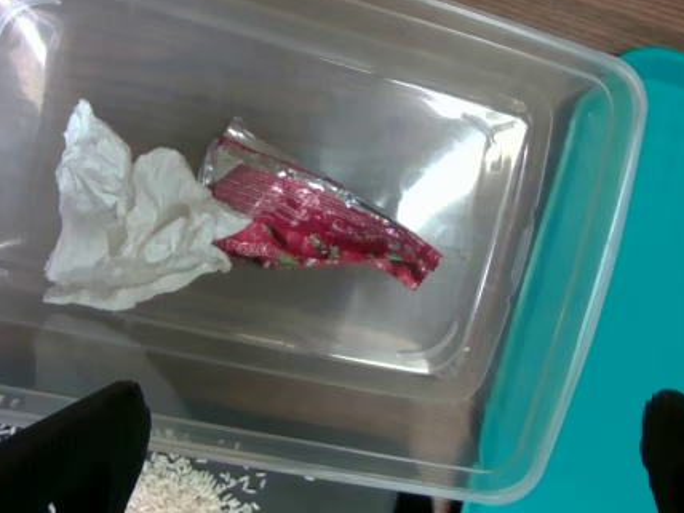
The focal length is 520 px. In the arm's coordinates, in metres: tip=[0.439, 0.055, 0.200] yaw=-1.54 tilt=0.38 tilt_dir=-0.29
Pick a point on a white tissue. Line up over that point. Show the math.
White tissue: pixel (146, 218)
Where the gripper would land: (353, 261)
Gap right in the picture ≈ -0.096 m
Gap up in the picture ≈ 0.023 m
Picture right, in the arm's axes = (cos(yaw), sin(yaw)) = (cos(-1.54), sin(-1.54)) = (0.031, -1.000)
Picture up, in the arm's axes = (-sin(yaw), cos(yaw)) = (1.000, 0.031)
Move = gap right × picture right + gap up × picture up = -0.096 × (0.031, -1.000) + 0.023 × (1.000, 0.031) = (0.020, 0.097) m
Goal = tip + move = (0.439, 0.055) + (0.020, 0.097) = (0.459, 0.152) m
Distance to move = √(0.020² + 0.097²) = 0.099 m
Lined up already (within 0.02 m)? 0.099 ≥ 0.02, so no
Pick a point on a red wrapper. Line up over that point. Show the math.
Red wrapper: pixel (317, 227)
Where the gripper would land: (353, 261)
Gap right in the picture ≈ -0.018 m
Gap up in the picture ≈ 0.018 m
Picture right, in the arm's axes = (cos(yaw), sin(yaw)) = (cos(-1.54), sin(-1.54)) = (0.031, -1.000)
Picture up, in the arm's axes = (-sin(yaw), cos(yaw)) = (1.000, 0.031)
Move = gap right × picture right + gap up × picture up = -0.018 × (0.031, -1.000) + 0.018 × (1.000, 0.031) = (0.017, 0.019) m
Goal = tip + move = (0.439, 0.055) + (0.017, 0.019) = (0.456, 0.074) m
Distance to move = √(0.017² + 0.019²) = 0.025 m
Lined up already (within 0.02 m)? 0.025 ≥ 0.02, so no
